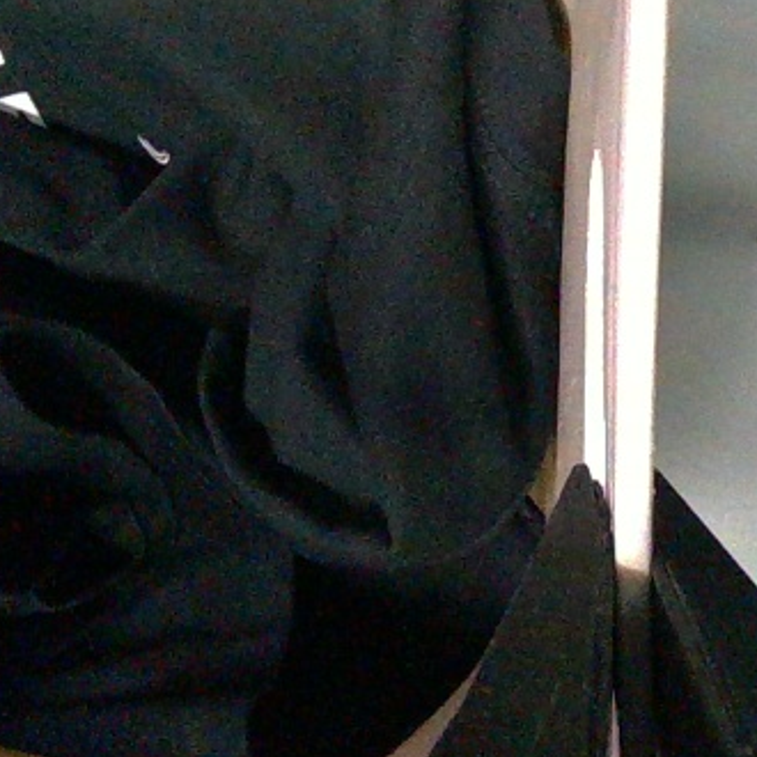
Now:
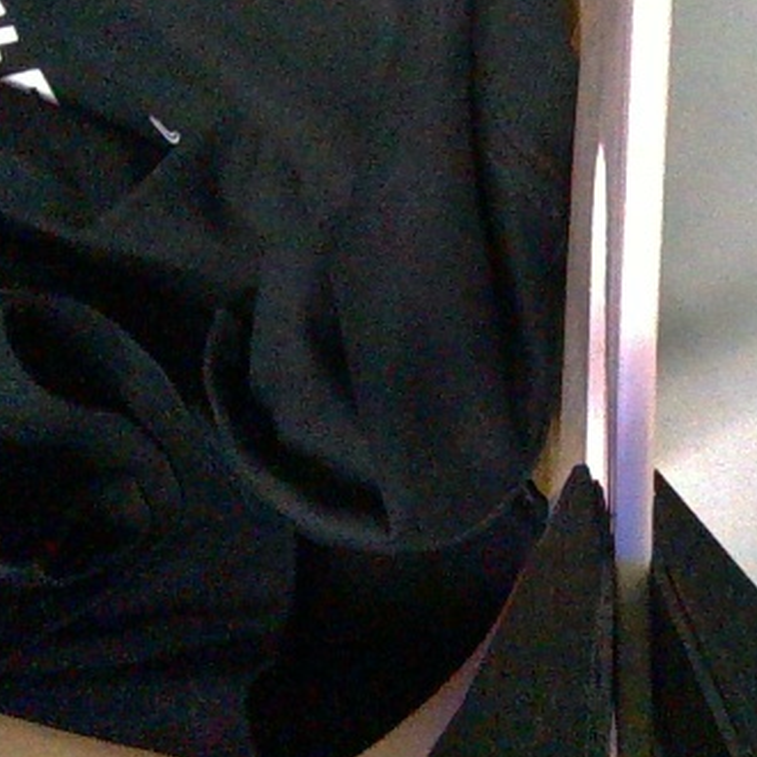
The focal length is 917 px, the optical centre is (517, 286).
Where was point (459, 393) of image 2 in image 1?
[459, 411]
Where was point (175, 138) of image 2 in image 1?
[164, 159]
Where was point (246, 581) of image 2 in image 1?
[246, 598]
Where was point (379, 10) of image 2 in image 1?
[369, 16]
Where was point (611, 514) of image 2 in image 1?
on the gripper
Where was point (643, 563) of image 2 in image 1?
on the gripper
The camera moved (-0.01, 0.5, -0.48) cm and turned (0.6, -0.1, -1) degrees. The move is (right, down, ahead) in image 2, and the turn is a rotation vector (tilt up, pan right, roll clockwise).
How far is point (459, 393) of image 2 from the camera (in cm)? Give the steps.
Match in image 1: (459, 411)
Lens distortion: small
Corrected for the turn = (459, 411) rotated by (-0.6, 0.1, 1) degrees = (458, 420)
Shift in y = 420 - 393 = 27 px
Pixels from centre = 420 - 286 = 134 px
Depth = (focal length * move down - pixels from centre * move ahead) / shift = (917 * 0.5 - 134 * (-0.48)) / 27 = (458.5 - (-64.32)) / 27 = 522.82 / 27 = 19.4 cm
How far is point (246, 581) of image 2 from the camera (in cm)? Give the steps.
Match in image 1: (246, 598)
Lens distortion: small
Corrected for the turn = (246, 598) rotated by (-0.6, 0.1, 1) degrees = (241, 604)
Shift in y = 604 - 581 = 23 px
Pixels from centre = 604 - 286 = 318 px
Depth = (focal length * move down - pixels from centre * move ahead) / shift = (917 * 0.5 - 318 * (-0.48)) / 23 = (458.5 - (-152.64)) / 23 = 611.14 / 23 = 26.6 cm
